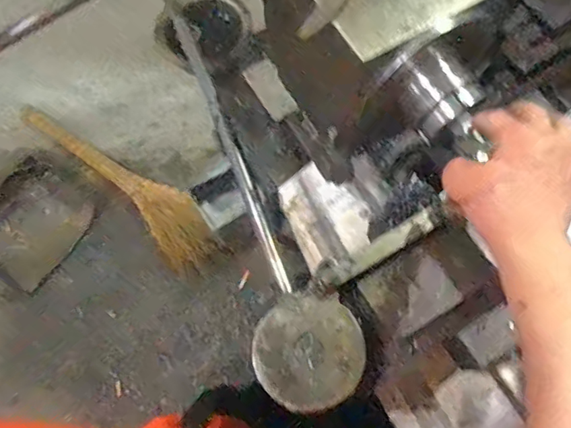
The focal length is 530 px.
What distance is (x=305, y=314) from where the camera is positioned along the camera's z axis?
0.487 metres

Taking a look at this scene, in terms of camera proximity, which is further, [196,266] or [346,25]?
[196,266]

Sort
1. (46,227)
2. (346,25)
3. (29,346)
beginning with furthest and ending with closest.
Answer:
(46,227) > (29,346) > (346,25)

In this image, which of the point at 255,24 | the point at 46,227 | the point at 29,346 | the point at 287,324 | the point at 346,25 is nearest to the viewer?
the point at 346,25

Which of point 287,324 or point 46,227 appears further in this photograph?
point 46,227

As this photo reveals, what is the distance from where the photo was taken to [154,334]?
139.6cm

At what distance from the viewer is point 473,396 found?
1.953 ft

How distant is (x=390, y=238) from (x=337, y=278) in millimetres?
64

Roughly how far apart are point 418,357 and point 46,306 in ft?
3.647

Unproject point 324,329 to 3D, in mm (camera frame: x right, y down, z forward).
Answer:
(36, 106, 484)

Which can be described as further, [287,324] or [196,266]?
[196,266]

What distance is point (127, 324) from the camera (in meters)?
1.401

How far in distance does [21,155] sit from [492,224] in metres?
1.460

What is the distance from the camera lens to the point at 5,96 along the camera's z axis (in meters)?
1.467

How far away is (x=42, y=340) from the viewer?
137.6 centimetres

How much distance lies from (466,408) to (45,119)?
4.500ft

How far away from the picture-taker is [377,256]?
50.3 centimetres

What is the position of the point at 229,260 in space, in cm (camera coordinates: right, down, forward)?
(-15.2, 12.7, 143.3)

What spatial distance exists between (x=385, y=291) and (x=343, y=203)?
0.680 feet

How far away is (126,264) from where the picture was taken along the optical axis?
4.769 ft

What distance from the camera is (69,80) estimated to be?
5.007 feet

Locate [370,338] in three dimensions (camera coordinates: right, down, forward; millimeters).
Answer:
(80, 117, 497)

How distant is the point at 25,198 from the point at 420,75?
52.85 inches
